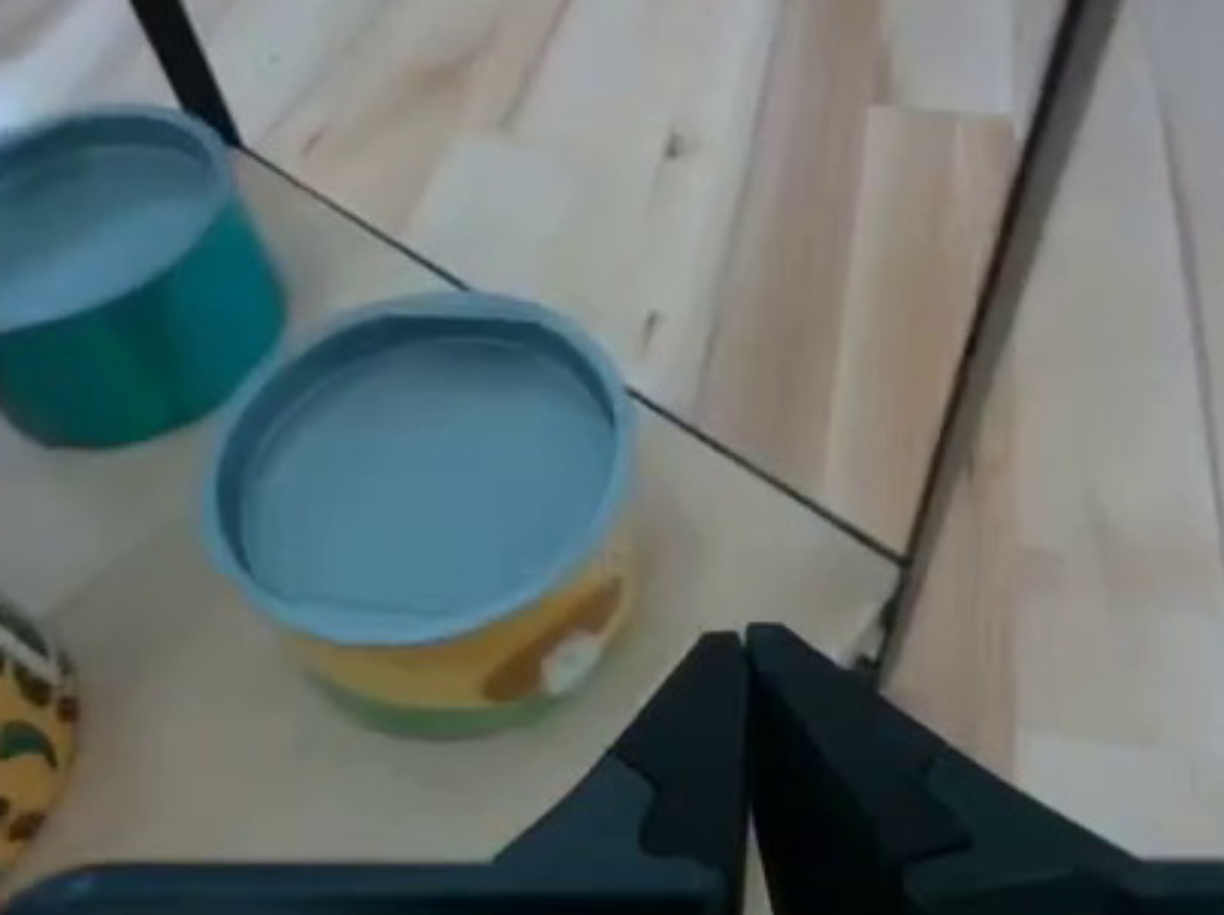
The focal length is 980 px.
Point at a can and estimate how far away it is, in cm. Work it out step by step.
Position in the image: (418, 475)
Edge pixels: (207, 514), (624, 514)
Span in the image = 624 − 207 = 417 px
Actual span ≈ 6.2 cm
Depth = focal length × actual span ÷ span in the image = 980 × 6.2 ÷ 417 = 14.6 cm
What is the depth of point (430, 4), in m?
0.363
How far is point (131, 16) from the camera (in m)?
0.373
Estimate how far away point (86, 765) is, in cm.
15.8
